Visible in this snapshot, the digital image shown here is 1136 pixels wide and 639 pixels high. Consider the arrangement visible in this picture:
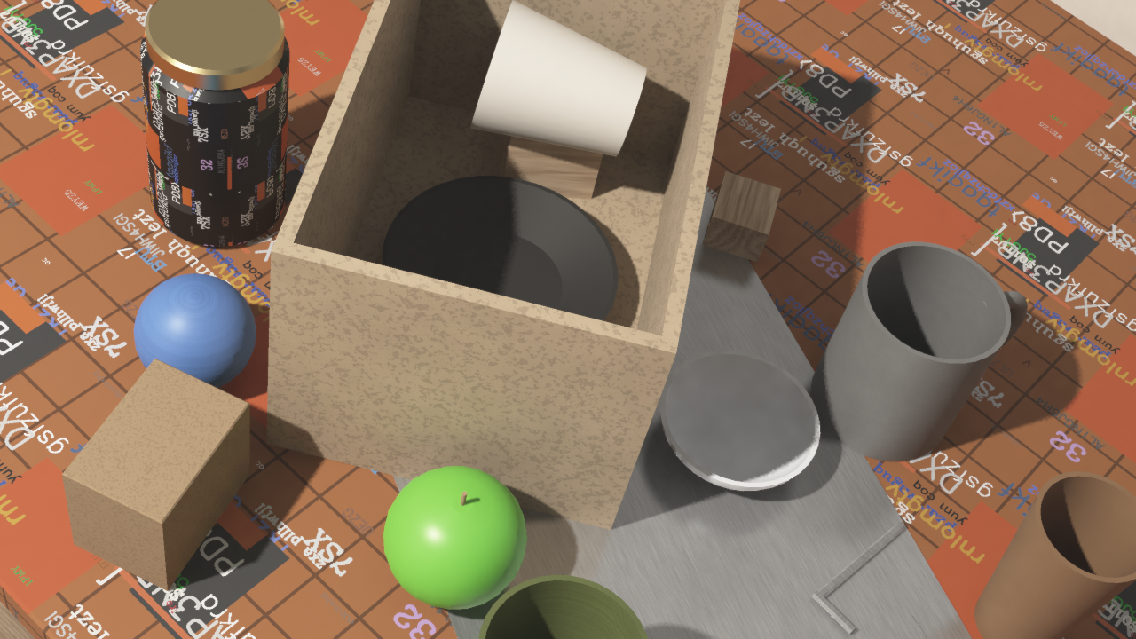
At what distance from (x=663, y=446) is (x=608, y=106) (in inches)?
8.08

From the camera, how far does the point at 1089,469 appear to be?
966 millimetres

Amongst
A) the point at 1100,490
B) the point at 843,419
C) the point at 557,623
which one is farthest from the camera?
the point at 843,419

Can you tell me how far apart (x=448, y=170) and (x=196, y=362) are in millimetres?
246

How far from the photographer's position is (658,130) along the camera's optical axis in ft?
3.420

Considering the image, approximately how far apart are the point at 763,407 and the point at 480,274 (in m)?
0.191

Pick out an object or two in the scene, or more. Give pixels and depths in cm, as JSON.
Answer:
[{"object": "block", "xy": [741, 216], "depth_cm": 100.8}, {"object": "box", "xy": [159, 473], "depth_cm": 77.7}]

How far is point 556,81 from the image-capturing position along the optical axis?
92.8 centimetres

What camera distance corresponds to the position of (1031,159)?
1130 mm

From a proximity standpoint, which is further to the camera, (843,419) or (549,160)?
(549,160)

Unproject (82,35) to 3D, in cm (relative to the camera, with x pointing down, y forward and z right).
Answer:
(-19.0, 104.9, -32.5)

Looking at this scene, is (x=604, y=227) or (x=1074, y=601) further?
(x=604, y=227)

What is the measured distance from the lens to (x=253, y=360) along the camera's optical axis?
2.998ft

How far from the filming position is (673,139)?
1046 millimetres

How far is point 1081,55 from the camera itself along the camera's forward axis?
1.211 metres

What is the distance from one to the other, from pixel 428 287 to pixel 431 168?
0.287 m

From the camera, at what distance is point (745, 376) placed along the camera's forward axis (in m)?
0.946

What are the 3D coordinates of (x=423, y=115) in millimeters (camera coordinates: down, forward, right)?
(-137, 1051, -97)
